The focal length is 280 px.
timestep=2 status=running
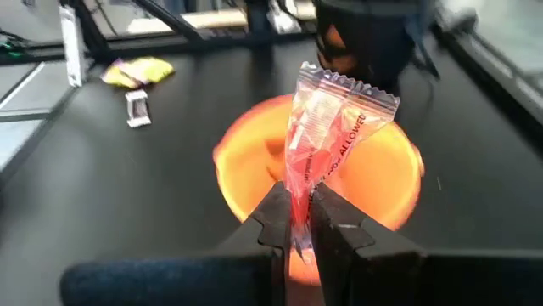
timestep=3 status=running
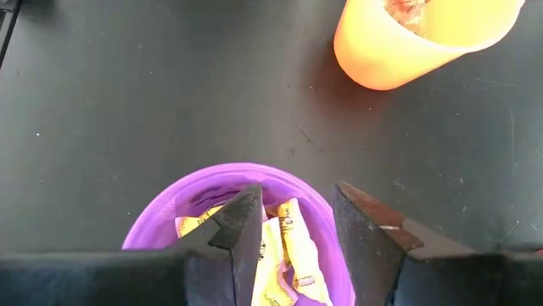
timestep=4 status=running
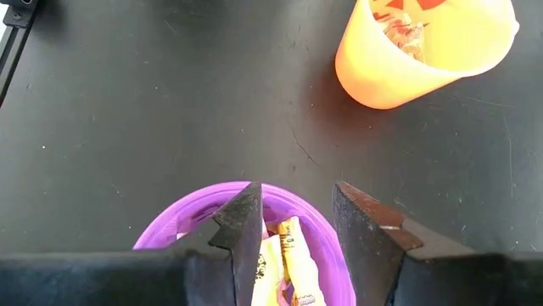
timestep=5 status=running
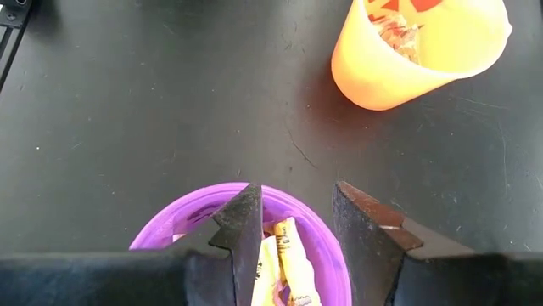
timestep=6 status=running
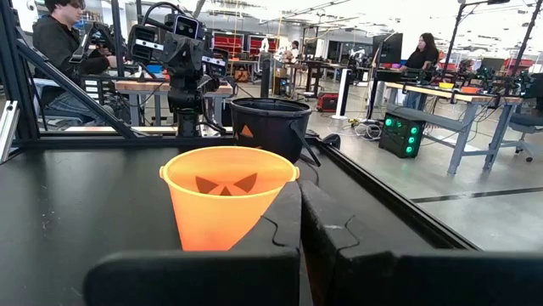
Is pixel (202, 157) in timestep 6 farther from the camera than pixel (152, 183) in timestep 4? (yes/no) yes
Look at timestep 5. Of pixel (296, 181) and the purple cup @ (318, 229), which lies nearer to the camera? the purple cup @ (318, 229)
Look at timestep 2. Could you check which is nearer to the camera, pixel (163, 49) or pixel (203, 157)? pixel (203, 157)
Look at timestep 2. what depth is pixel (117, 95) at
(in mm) 493 millimetres
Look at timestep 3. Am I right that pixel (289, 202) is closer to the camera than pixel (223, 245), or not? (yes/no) no
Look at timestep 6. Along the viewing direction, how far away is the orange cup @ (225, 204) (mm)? 248 millimetres
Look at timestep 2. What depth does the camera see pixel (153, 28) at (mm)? 647 millimetres
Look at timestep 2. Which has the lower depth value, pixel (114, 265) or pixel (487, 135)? pixel (114, 265)
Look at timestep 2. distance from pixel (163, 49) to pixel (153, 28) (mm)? 100 millimetres
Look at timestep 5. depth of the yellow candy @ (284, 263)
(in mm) 203 millimetres
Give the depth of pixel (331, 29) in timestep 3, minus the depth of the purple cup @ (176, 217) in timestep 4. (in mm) 163 millimetres
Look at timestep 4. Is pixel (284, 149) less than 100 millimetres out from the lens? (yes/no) no
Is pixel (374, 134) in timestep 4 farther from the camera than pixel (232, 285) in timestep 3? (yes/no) yes
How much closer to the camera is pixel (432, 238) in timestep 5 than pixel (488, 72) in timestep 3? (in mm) 294 millimetres
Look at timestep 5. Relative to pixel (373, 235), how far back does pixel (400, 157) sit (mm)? 257 millimetres
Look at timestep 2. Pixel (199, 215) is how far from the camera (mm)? 312 millimetres
